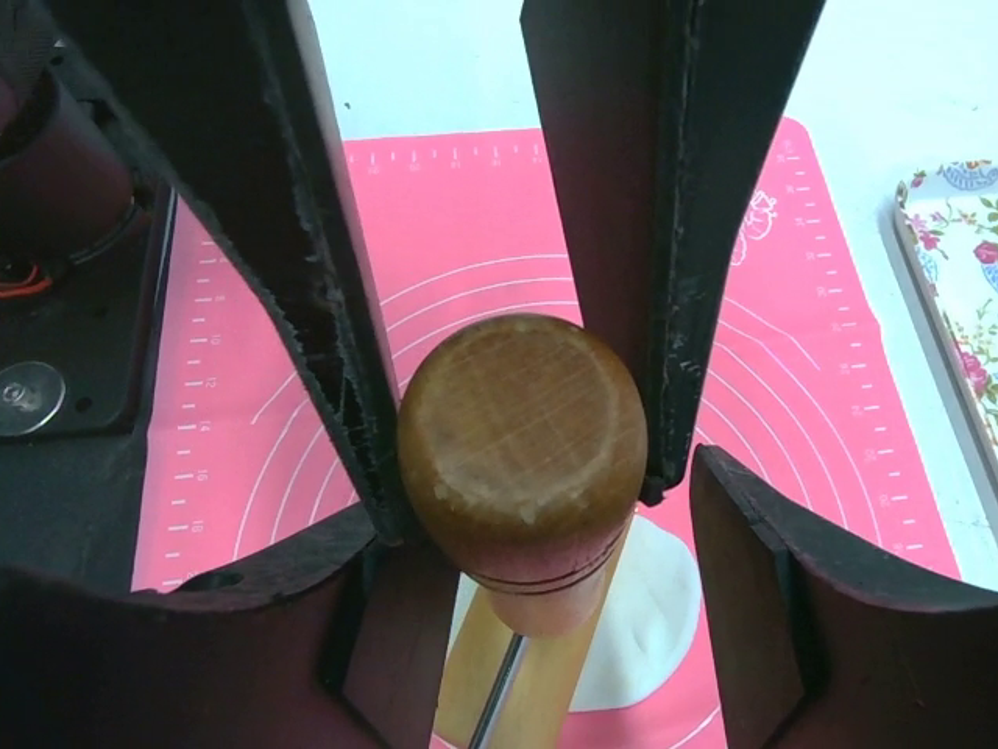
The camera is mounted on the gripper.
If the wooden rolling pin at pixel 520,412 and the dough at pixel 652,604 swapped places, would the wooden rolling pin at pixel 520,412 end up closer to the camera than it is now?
no

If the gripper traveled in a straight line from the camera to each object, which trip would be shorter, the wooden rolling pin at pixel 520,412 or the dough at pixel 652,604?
the wooden rolling pin

